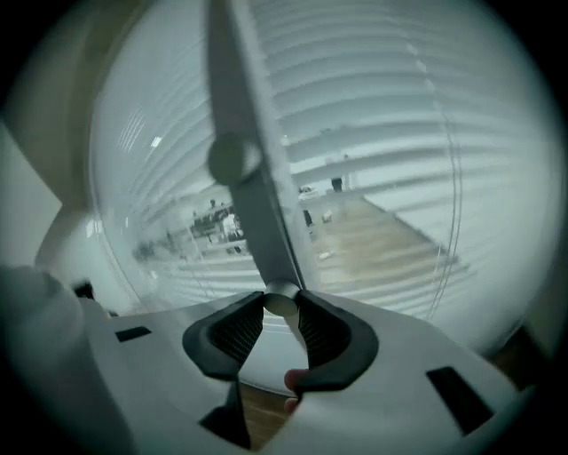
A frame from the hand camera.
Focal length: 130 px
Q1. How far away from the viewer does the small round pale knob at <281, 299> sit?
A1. Estimated at 9.5 cm.

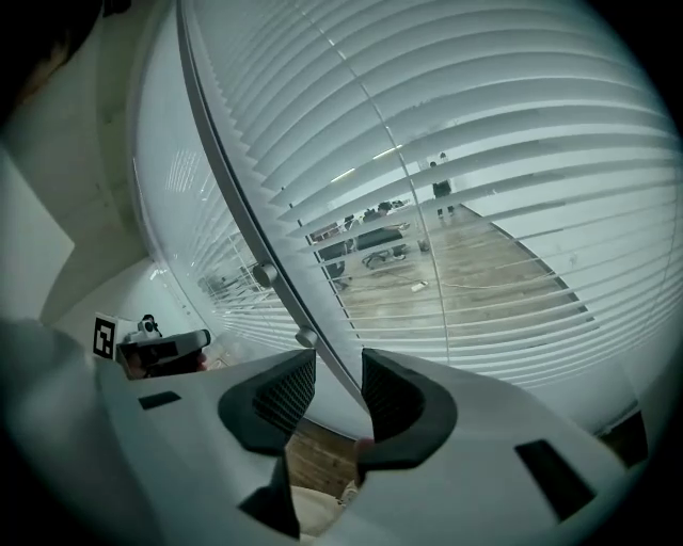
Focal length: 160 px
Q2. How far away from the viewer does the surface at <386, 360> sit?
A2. Estimated at 7.8 cm.

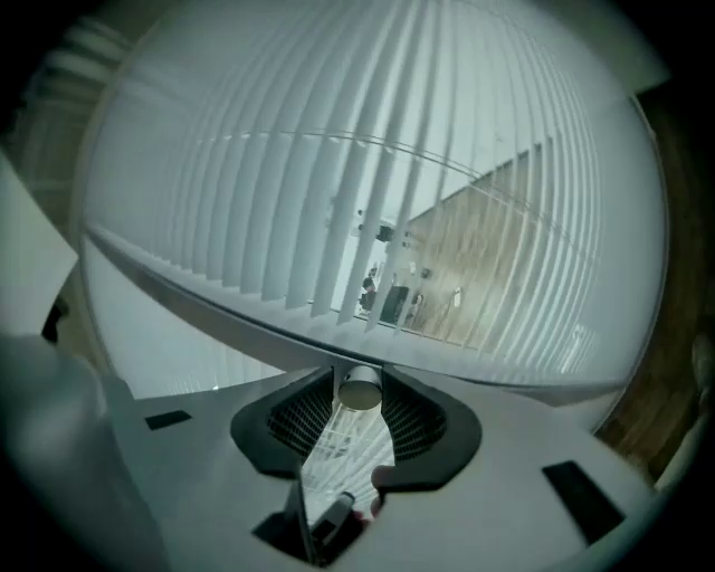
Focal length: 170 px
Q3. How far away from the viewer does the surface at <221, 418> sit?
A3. Estimated at 4.3 cm.

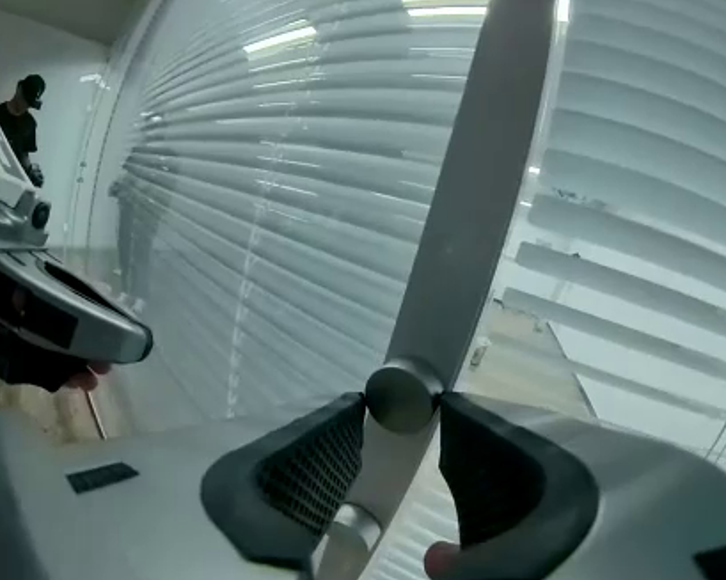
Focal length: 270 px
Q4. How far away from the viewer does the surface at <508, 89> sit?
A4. Estimated at 7.8 cm.

